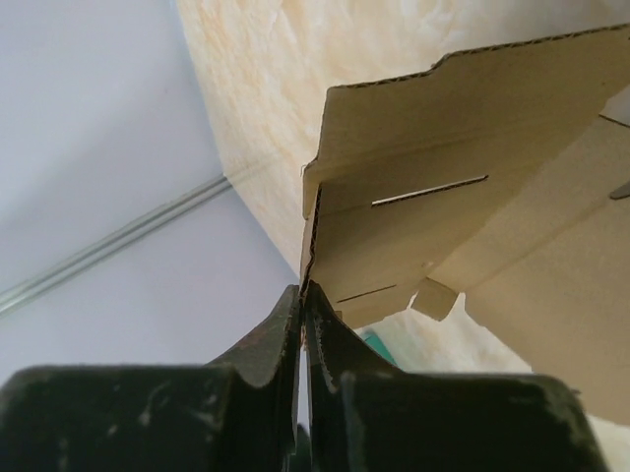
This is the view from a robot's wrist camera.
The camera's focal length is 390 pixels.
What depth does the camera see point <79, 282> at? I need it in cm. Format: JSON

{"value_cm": 77.8}

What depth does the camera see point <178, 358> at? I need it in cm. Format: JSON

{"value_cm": 74.0}

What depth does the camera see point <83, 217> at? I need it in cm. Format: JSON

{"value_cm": 69.4}

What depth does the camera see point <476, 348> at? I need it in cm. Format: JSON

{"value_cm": 29.9}

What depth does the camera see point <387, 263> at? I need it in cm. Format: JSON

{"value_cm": 18.5}

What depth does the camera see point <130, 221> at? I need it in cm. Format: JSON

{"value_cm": 79.2}

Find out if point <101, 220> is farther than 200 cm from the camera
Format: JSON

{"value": false}

